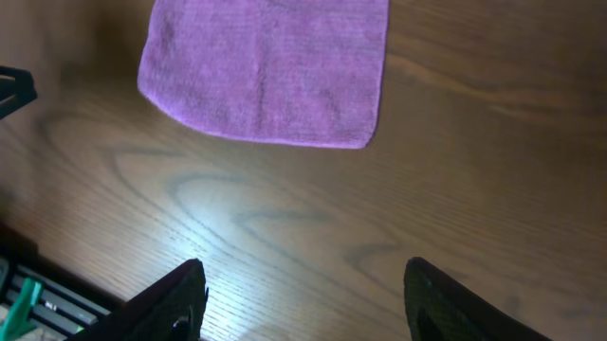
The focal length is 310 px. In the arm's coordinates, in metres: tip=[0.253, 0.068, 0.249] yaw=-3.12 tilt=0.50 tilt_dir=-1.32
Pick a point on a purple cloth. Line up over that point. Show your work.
Purple cloth: at (260, 67)
Spot straight below the gripper: (329, 213)
Gap right in the picture ≈ -0.082 m
Gap up in the picture ≈ 0.171 m
Picture right, in the arm's axes = (cos(yaw), sin(yaw)) = (cos(-3.12), sin(-3.12)) = (-1.000, -0.022)
Picture up, in the arm's axes = (-sin(yaw), cos(yaw)) = (0.022, -1.000)
Move = gap right · picture right + gap up · picture up = -0.082 · (-1.000, -0.022) + 0.171 · (0.022, -1.000) = (0.086, -0.169) m
Goal = tip + move = (0.253, 0.068) + (0.086, -0.169) = (0.339, -0.101) m
Distance to move = √(0.086² + (-0.169)²) = 0.190 m
Lined up before the move (within 0.02 m)? 0.190 ≥ 0.02, so no
